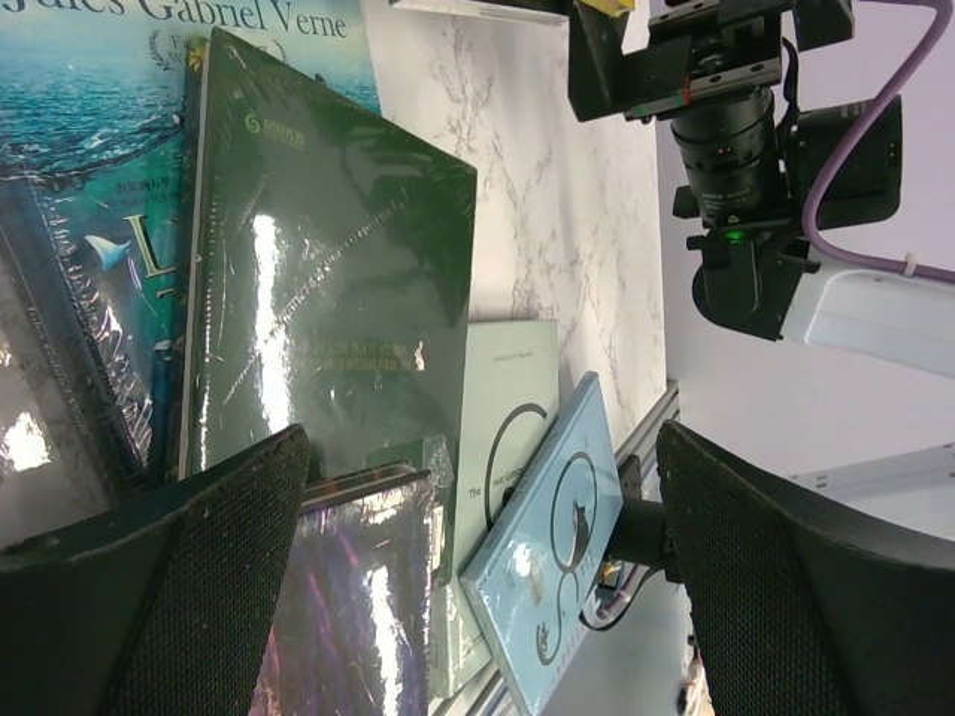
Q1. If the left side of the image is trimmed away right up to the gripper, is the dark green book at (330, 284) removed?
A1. yes

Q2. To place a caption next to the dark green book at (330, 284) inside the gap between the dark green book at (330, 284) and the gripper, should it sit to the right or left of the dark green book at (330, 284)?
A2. right

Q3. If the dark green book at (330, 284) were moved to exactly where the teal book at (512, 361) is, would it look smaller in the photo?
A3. yes

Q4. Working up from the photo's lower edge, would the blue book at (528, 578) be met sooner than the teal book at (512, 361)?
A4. yes

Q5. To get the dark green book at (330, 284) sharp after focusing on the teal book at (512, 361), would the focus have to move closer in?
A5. yes

